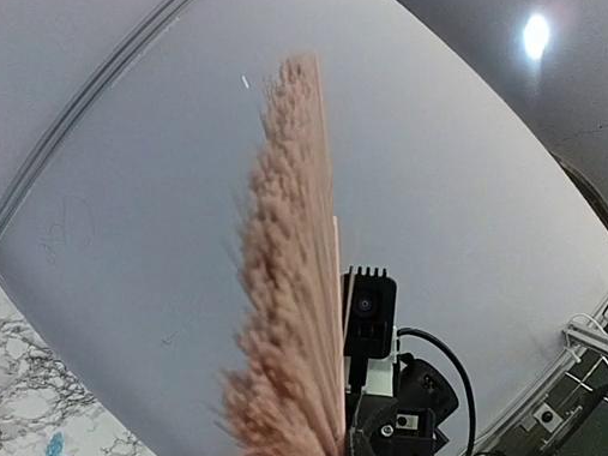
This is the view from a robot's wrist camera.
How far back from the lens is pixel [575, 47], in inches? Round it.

62 in

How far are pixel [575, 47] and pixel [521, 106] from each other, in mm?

731 mm

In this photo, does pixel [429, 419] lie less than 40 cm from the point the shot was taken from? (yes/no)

yes

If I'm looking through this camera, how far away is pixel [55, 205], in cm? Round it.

71 cm

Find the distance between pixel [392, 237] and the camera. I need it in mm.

681 mm

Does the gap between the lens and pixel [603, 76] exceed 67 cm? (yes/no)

yes

